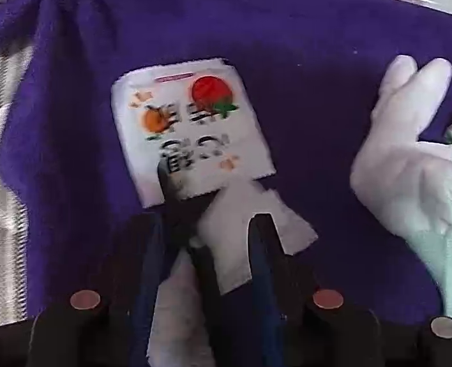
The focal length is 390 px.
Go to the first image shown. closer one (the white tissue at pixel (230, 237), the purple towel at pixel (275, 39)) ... The white tissue
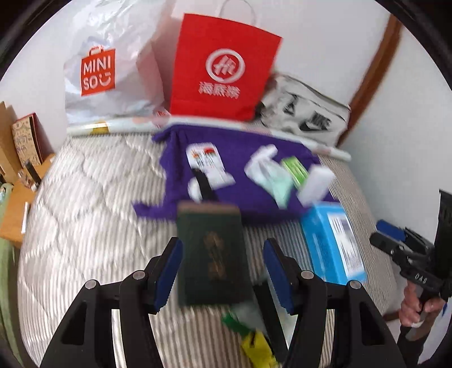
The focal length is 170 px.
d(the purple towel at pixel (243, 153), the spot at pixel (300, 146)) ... 166 mm
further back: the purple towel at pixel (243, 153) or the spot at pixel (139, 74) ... The purple towel at pixel (243, 153)
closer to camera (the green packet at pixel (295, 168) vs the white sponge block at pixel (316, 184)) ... The white sponge block
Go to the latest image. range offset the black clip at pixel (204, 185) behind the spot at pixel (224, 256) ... 95 mm
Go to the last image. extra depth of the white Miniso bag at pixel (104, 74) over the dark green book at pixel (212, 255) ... 37 mm
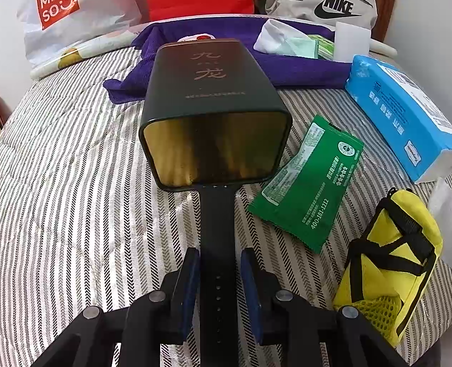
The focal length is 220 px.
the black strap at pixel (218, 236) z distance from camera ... 126 mm
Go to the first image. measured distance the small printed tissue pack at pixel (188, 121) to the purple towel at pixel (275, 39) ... 72 mm
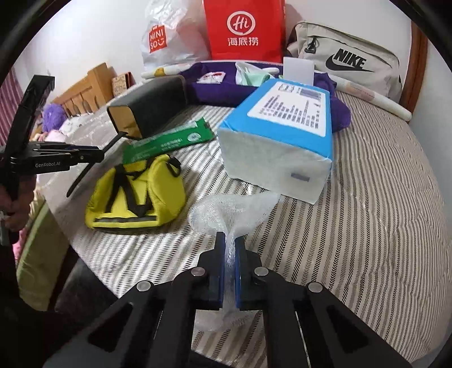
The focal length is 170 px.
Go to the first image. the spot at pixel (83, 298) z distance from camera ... 79 mm
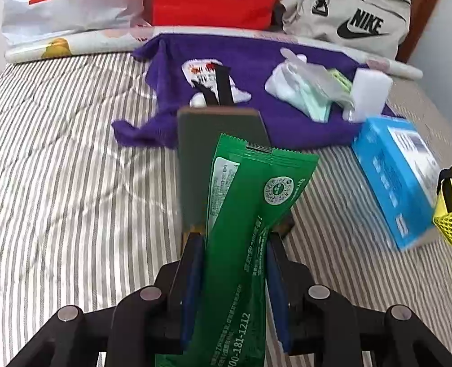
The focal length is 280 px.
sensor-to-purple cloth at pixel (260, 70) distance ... 398 mm
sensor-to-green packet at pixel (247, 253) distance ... 102 mm
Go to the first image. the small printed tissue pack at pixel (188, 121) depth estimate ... 170 mm
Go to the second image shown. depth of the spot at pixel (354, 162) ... 605 mm
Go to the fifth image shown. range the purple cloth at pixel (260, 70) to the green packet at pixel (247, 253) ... 361 mm
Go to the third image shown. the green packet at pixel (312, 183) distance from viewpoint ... 150 mm
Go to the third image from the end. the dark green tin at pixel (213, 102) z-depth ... 104 mm
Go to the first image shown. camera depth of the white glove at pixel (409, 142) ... 181 mm
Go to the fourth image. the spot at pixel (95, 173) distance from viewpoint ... 200 mm
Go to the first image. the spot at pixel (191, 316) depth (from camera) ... 142 mm
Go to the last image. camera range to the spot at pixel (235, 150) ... 100 mm
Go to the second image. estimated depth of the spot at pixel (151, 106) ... 333 mm
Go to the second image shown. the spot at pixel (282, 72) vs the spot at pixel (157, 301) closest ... The spot at pixel (157, 301)
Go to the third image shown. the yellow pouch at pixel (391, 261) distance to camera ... 100 mm
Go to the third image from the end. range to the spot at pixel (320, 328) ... 61 mm
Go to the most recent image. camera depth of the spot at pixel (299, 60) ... 346 mm
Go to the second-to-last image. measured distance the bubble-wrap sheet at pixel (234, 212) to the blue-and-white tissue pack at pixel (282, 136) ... 66 mm
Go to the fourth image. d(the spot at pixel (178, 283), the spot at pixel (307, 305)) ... 55 mm
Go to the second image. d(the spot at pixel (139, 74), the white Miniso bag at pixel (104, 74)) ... 74 mm
